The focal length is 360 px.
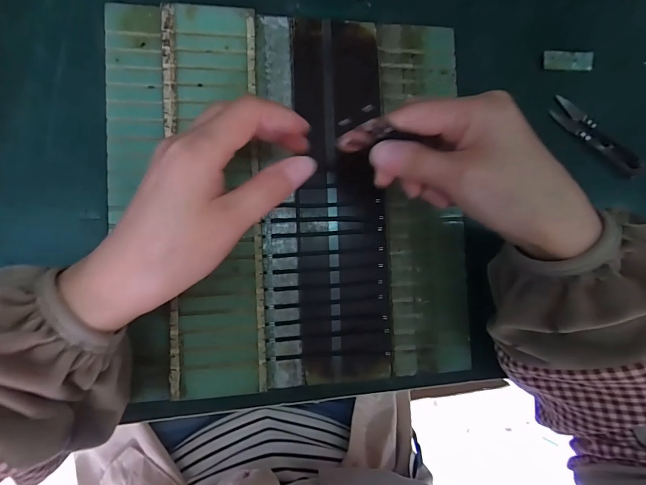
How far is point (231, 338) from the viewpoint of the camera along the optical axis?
0.24 meters

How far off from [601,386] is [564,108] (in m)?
0.22

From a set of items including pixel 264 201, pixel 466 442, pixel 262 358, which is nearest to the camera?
pixel 264 201

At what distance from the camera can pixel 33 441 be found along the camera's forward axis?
151mm

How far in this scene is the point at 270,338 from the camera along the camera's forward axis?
0.26 meters

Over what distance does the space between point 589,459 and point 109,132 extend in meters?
0.41

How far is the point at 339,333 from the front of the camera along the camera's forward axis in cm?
26.8

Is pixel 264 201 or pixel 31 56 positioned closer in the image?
pixel 264 201

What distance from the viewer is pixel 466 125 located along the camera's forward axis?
0.20 m

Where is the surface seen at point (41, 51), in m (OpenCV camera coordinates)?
(-0.189, -0.127, 0.226)

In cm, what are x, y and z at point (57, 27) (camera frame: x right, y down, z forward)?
(-17.9, -14.5, 22.9)

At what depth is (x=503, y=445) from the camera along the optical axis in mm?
1085

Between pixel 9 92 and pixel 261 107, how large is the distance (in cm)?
17.9

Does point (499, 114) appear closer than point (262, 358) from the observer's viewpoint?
Yes

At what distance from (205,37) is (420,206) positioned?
198 mm

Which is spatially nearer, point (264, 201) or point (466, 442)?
point (264, 201)

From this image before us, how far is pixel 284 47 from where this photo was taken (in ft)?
0.87

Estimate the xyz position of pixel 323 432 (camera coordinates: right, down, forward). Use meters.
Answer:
(-0.001, 0.202, 0.388)

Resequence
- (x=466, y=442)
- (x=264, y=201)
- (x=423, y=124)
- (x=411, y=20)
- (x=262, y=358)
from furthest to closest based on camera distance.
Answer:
(x=466, y=442) → (x=411, y=20) → (x=262, y=358) → (x=423, y=124) → (x=264, y=201)

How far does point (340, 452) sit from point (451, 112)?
0.33m

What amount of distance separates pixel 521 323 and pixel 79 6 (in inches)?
13.83

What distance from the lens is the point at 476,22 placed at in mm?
306

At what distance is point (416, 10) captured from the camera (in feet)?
0.96
